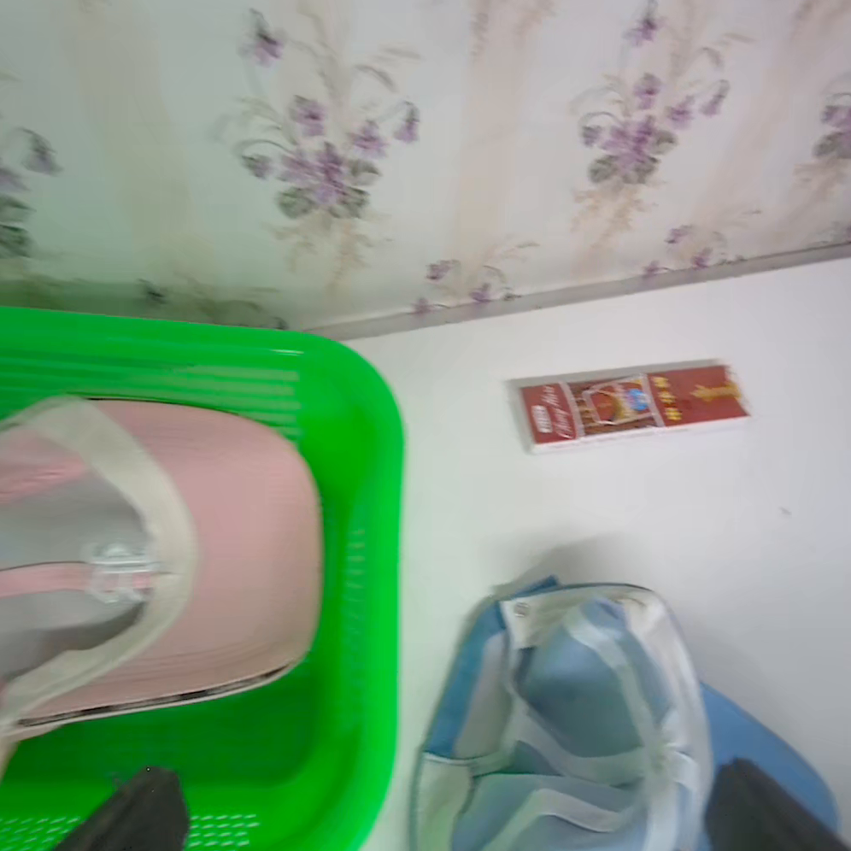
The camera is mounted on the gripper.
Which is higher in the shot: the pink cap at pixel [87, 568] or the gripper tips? the pink cap at pixel [87, 568]
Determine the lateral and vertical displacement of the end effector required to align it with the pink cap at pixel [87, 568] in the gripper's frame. left by 21.2 cm / down by 11.5 cm
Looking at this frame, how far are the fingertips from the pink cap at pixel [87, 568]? 32.1 cm
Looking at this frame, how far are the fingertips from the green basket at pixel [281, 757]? 27.5 cm
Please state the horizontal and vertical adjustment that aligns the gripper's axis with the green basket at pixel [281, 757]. left by 9.6 cm / down by 20.1 cm
